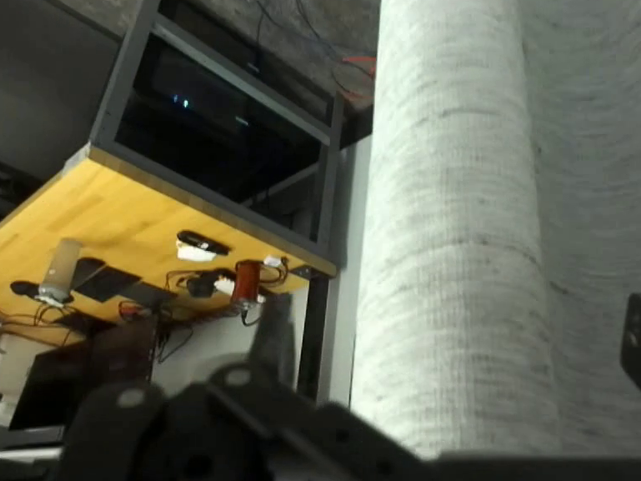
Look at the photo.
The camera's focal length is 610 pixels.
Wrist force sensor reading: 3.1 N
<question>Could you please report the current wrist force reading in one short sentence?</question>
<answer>The wrist force sensor reads 3.1 N.</answer>
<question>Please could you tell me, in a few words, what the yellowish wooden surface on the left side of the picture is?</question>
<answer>A desk top</answer>
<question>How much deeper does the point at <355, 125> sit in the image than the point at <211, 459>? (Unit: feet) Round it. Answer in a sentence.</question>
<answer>It's 8ft deeper.</answer>
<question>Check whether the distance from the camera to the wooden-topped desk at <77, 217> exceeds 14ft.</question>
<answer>no</answer>
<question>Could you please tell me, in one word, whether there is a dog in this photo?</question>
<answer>No</answer>
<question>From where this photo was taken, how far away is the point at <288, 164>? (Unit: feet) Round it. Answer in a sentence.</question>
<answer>It's about 8ft away.</answer>
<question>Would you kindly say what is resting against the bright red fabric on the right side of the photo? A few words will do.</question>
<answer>The fabric is pale grey, not red.</answer>
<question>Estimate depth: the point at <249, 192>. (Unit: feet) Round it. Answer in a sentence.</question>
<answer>It's roughly 8ft from the lens.</answer>
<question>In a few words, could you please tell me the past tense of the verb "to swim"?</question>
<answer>It is "swam".</answer>
